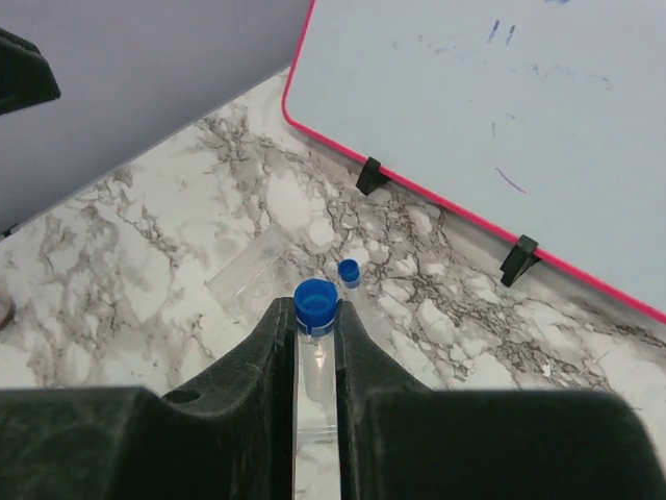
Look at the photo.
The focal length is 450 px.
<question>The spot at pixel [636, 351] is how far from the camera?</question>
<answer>Close to 30.8 cm.</answer>
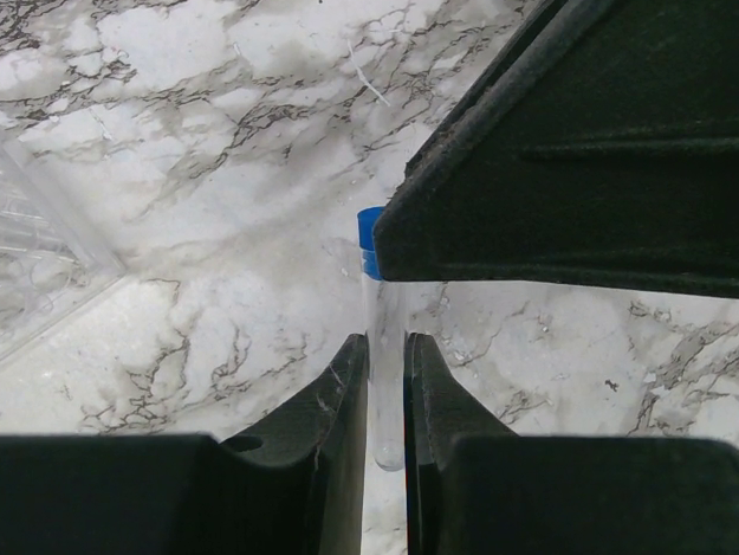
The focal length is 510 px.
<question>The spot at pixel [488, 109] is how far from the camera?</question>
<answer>Close to 8.6 cm.</answer>
